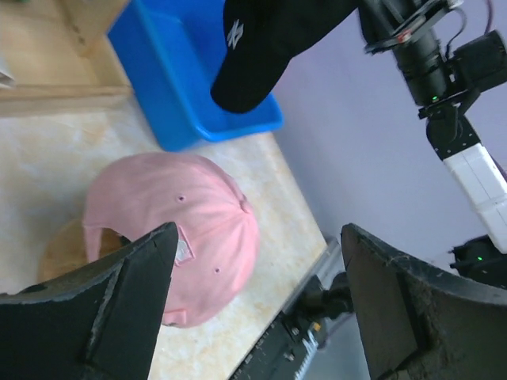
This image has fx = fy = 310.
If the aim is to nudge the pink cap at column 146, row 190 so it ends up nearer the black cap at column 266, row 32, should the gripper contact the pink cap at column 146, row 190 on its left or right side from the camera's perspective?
left
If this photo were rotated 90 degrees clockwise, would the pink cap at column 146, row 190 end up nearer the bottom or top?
top
